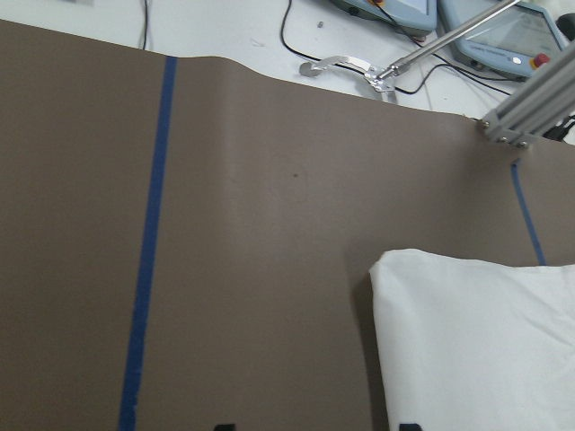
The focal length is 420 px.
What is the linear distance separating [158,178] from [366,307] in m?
0.20

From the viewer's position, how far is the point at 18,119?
0.32 meters

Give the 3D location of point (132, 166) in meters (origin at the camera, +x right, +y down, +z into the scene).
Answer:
(-0.124, -0.041, 0.333)

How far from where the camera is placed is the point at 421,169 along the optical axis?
0.45 meters

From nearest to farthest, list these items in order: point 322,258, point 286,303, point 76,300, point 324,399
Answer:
point 76,300 < point 324,399 < point 286,303 < point 322,258

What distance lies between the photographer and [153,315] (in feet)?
0.94

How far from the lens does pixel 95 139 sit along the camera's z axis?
13.11 inches

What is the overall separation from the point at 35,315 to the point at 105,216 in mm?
81

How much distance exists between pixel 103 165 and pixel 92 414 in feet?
0.58

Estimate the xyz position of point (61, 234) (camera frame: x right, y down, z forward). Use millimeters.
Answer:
(-158, 12, 291)

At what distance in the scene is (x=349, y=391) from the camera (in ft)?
1.02

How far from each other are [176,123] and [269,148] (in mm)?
85

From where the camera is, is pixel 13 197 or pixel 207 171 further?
pixel 207 171

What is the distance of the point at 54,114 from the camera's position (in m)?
0.33

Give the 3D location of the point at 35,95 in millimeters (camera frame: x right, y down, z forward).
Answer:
(-202, -98, 333)

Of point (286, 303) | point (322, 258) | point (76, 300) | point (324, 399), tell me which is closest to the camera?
point (76, 300)

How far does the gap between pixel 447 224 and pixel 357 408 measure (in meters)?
0.21

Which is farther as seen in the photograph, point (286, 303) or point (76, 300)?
point (286, 303)

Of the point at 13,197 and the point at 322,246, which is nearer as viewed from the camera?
the point at 13,197

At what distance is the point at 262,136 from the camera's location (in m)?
0.39

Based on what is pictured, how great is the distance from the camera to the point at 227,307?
307 mm

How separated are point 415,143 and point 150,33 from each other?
368 millimetres

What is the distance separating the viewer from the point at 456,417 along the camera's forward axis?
0.33 meters
